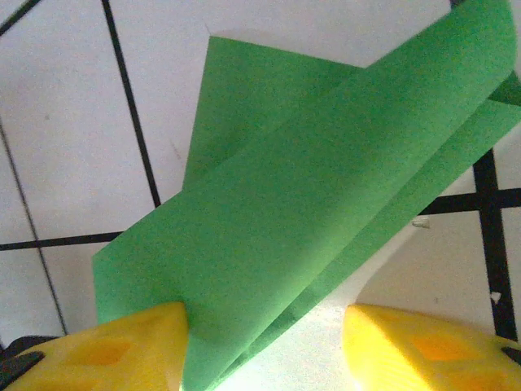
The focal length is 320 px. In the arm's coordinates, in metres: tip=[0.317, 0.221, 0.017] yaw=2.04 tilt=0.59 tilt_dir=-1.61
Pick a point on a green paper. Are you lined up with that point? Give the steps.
Green paper: at (236, 246)
Where the gripper would land: (267, 317)
Offset right in the picture ≈ -0.005 m
Offset up in the picture ≈ 0.023 m
Picture right, in the arm's axes = (cos(yaw), sin(yaw)) = (cos(2.04), sin(2.04)) = (-0.452, 0.892)
Picture up, in the arm's axes = (-sin(yaw), cos(yaw)) = (-0.892, -0.452)
Move = offset right × picture right + offset up × picture up = -0.005 × (-0.452, 0.892) + 0.023 × (-0.892, -0.452) = (-0.018, -0.015) m
Target = tip + move = (0.317, 0.221) + (-0.018, -0.015) = (0.299, 0.206) m
Distance to move = √((-0.018)² + (-0.015)²) = 0.023 m
Lined up (within 0.02 m)? 0.023 ≥ 0.02, so no
